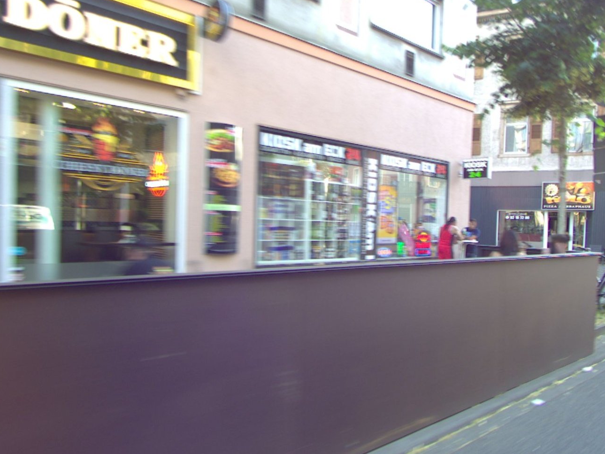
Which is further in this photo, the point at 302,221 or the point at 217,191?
the point at 302,221

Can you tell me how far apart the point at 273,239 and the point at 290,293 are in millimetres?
974

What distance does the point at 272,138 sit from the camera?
7.97 m

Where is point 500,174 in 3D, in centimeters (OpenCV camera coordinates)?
(1005, -255, 2389)

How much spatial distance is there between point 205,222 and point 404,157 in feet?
16.8

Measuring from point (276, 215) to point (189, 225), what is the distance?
65.7 inches

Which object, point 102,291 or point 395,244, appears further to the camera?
point 395,244

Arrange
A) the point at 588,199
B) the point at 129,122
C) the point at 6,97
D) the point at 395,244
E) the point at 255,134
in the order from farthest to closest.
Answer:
the point at 588,199
the point at 395,244
the point at 129,122
the point at 255,134
the point at 6,97

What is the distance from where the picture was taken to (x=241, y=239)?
7585 millimetres

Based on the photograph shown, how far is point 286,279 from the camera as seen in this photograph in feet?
27.0

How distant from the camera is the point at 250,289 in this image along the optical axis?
25.3 feet

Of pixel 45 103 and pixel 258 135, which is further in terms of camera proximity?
pixel 258 135

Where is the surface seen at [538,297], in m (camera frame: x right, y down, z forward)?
(2.42, 0.70, 4.81)

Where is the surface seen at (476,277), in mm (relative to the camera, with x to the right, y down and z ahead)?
(1471, 409, 3969)

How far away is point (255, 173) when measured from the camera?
770 cm

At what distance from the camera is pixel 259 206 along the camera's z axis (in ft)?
25.7

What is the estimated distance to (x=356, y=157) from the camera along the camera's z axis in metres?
9.27

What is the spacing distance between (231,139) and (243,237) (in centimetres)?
153

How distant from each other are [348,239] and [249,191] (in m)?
2.91

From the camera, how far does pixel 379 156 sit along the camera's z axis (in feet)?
32.0

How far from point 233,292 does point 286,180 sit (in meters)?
2.18

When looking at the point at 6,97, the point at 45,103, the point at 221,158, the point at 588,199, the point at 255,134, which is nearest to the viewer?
the point at 6,97

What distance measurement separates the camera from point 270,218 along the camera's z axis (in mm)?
8191
